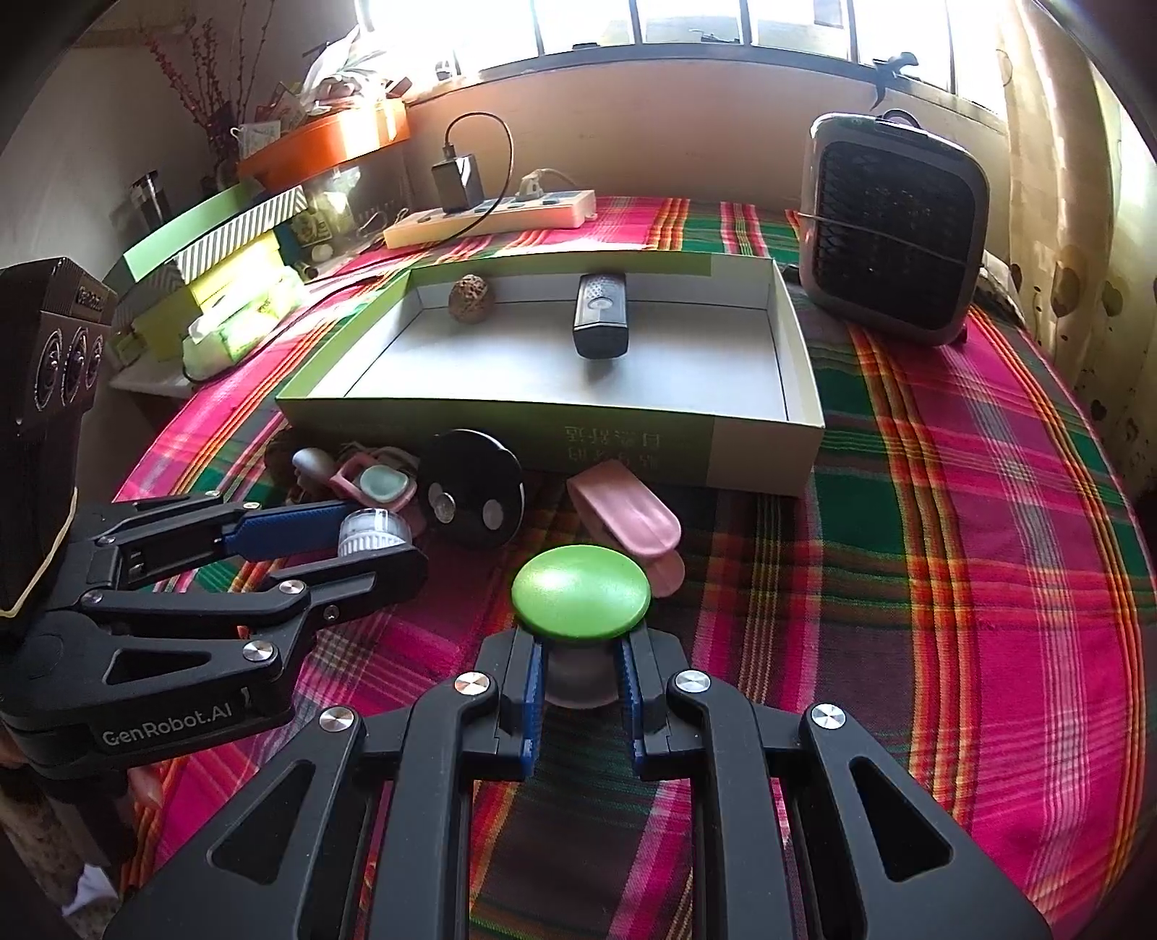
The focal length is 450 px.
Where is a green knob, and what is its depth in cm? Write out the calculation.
Position in the image: (572, 592)
Opposite edges: (511, 593), (650, 593)
Apparent size = 650 − 511 = 139 px
Real size ≈ 3.3 cm
Depth = focal length × real size / apparent size = 450 × 3.3 / 139 = 10.7 cm
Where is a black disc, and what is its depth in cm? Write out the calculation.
Position in the image: (471, 497)
Opposite edges: (468, 545), (474, 431)
Apparent size = √((474 − 468)² + (545 − 431)²) = 114 px
Real size ≈ 3.9 cm
Depth = focal length × real size / apparent size = 450 × 3.9 / 114 = 15.4 cm
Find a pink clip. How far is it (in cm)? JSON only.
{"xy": [624, 517], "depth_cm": 12.7}
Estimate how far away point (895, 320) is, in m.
0.199
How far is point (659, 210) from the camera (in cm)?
41.2
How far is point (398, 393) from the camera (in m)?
0.225
